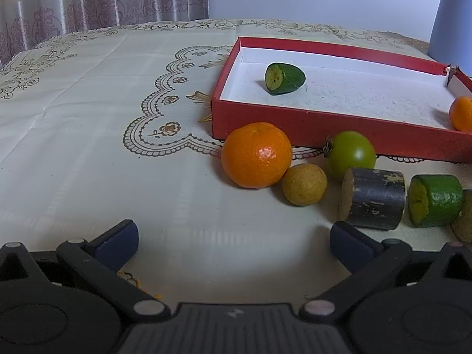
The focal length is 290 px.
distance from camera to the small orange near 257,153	16.7 centimetres
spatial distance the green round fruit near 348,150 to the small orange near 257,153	5.8 centimetres
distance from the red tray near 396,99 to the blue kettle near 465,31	32.7 centimetres
